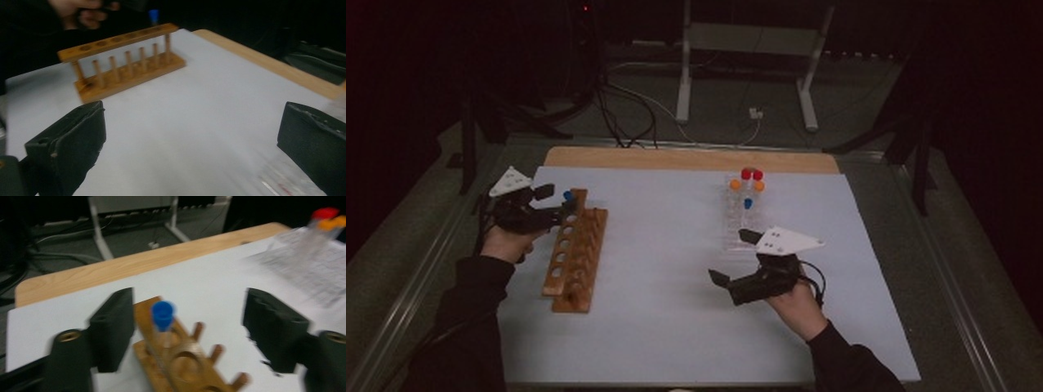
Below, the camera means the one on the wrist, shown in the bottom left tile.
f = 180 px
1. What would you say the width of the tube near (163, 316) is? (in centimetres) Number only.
1.2
